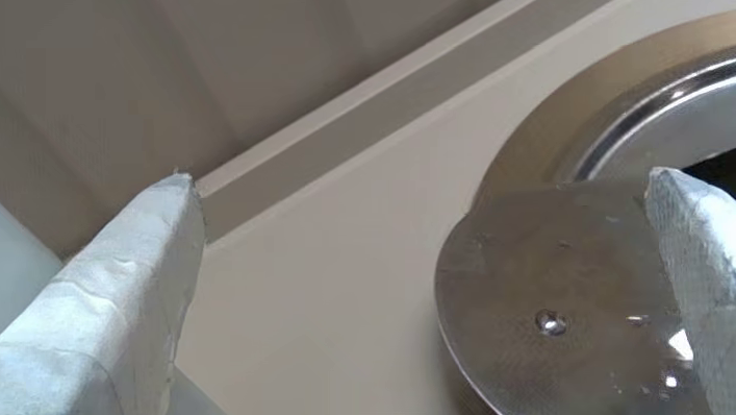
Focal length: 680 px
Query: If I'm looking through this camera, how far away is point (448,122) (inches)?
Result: 15.4 in.
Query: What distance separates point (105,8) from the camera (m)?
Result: 0.328 m.
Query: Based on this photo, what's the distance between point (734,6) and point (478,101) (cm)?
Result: 14.0 cm.
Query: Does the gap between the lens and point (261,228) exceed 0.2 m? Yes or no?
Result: Yes.
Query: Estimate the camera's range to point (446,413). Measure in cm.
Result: 27.6 cm.
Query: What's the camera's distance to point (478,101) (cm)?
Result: 39.2 cm.
